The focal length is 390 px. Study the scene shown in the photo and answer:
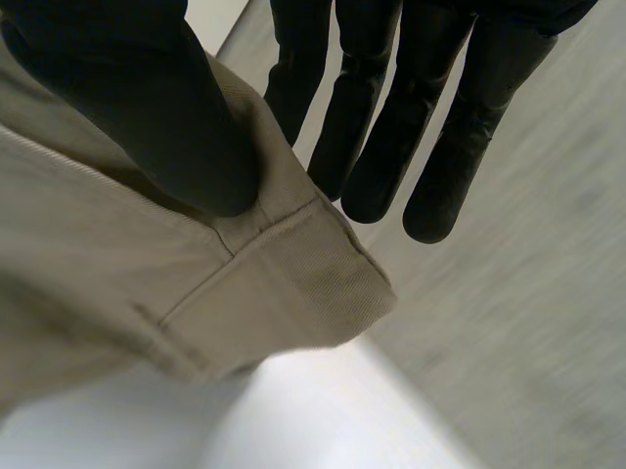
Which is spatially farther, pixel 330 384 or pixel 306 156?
pixel 306 156

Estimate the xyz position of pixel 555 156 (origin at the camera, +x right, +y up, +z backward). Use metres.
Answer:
(0.352, 0.107, -0.548)

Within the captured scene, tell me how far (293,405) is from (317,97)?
0.560 meters

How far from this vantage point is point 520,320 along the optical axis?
554mm

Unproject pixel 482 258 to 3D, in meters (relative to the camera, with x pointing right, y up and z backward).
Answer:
(0.264, -0.041, -0.586)

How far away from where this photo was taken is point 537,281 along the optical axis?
547 mm

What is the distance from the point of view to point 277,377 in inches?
18.37

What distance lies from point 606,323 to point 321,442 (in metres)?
0.403

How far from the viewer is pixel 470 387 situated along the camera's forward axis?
1.905 feet

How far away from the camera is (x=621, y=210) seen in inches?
19.87

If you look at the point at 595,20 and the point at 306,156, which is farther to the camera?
the point at 306,156

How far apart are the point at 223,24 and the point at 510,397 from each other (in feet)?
2.954

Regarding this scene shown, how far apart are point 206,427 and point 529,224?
50.1 cm

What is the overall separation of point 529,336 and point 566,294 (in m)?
0.078

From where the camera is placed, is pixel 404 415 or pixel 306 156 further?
pixel 306 156

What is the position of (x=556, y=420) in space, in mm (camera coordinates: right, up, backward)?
(338, -260, -523)

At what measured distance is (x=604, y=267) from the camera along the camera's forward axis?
20.05 inches

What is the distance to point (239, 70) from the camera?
0.872 m

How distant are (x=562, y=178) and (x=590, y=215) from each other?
0.062 m

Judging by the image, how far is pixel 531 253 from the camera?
0.553 metres

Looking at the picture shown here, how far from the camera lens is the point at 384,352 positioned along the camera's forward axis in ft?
2.139
